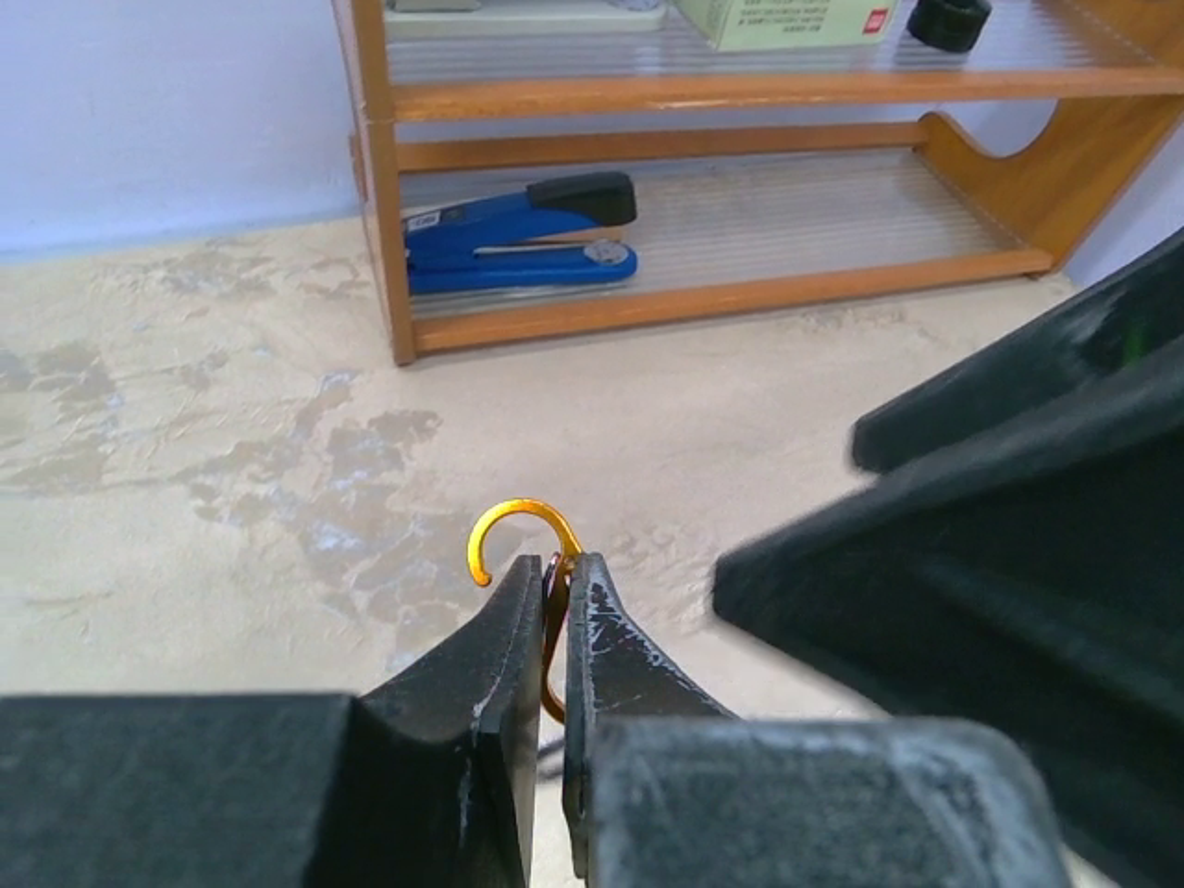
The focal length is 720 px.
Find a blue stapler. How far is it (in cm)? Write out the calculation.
Location: (478, 245)
Edges: (517, 193), (525, 285)
Span in the image = sqrt((525 - 517)**2 + (285 - 193)**2) = 92 px
Actual span ~ 5.4 cm
Depth = focal length * actual span / span in the image = 720 * 5.4 / 92 = 42.3 cm
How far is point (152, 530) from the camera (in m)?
0.333
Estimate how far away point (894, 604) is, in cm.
9.3
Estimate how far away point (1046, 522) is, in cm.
7.9
